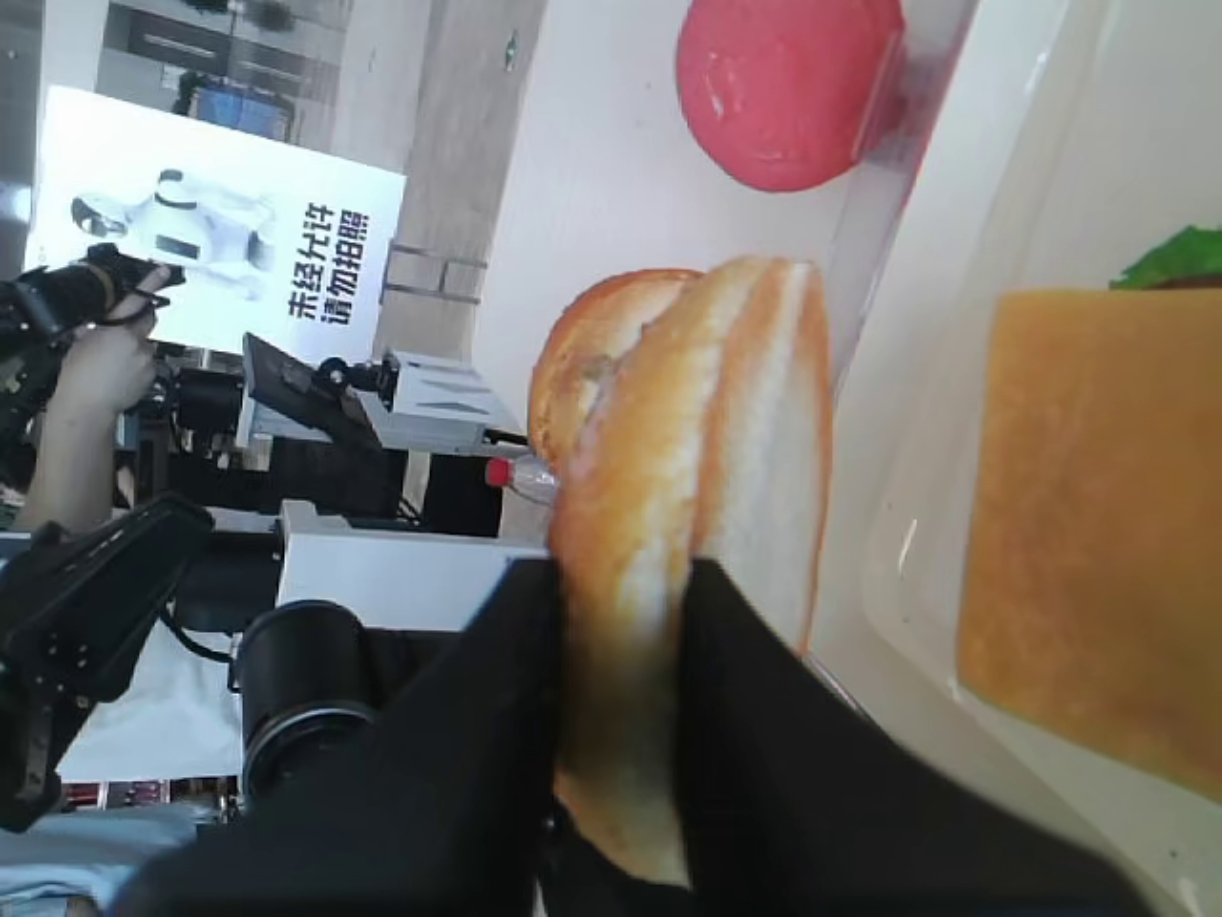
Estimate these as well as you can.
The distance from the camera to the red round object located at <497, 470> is 109.9 cm.
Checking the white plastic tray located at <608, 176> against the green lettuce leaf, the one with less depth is the green lettuce leaf.
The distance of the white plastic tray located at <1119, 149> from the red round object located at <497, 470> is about 90.3 cm.
